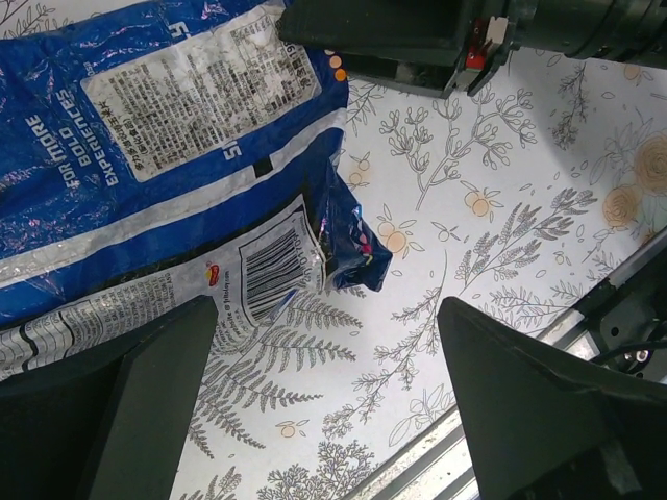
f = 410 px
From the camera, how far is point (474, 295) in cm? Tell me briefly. Relative to the camera, point (474, 295) sits at a depth of 25.0cm.
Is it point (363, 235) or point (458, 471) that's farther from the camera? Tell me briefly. Of point (363, 235) and point (458, 471), the one with the larger depth is point (458, 471).
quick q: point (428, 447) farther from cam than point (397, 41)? yes
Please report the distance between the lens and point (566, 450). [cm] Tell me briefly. Point (566, 450) lies at roughly 7.1cm from the camera.
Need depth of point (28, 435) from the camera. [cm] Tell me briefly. The z-distance from the camera to point (28, 435) is 6.0cm.
